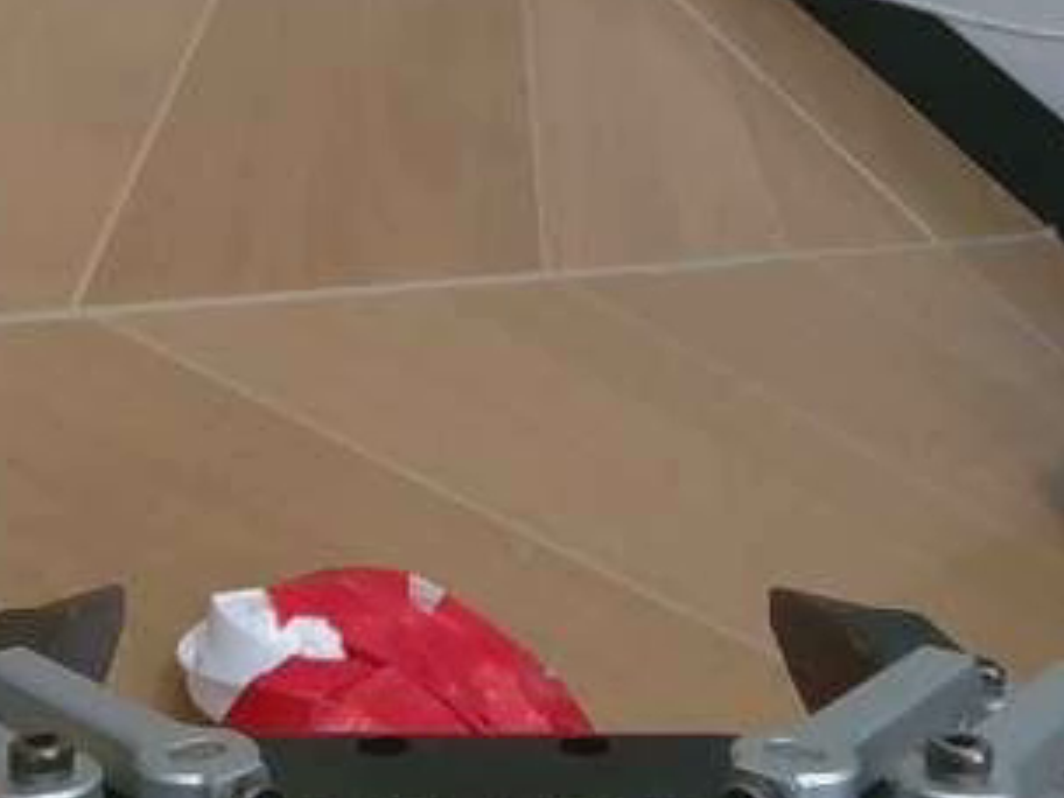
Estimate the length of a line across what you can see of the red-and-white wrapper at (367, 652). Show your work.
True span ≈ 6.6 cm
Endpoints: (183, 652), (533, 652)
Apparent span = 533 − 183 = 350 px
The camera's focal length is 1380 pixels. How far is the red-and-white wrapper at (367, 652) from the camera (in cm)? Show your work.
Distance = focal length × true span ÷ apparent span = 1380 × 6.6 ÷ 350 = 26.0 cm
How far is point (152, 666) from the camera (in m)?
0.262
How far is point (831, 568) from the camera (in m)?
0.436
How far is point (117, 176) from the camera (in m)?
0.379
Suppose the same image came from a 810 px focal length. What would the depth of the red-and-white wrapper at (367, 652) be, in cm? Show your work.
Distance = focal length × true span ÷ apparent span = 810 × 6.6 ÷ 350 = 15.3 cm
